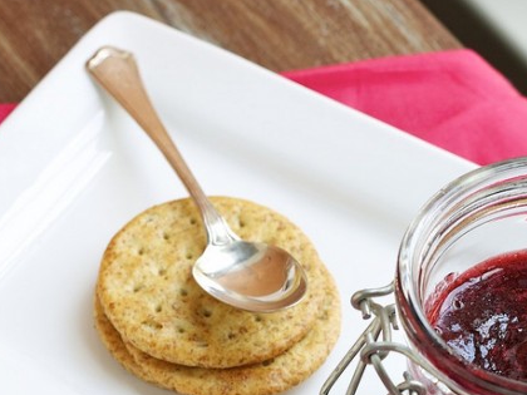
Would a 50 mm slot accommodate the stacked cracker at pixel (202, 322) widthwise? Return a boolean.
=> False
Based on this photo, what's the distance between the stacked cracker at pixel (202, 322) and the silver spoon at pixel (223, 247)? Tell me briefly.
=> Close to 26 mm.
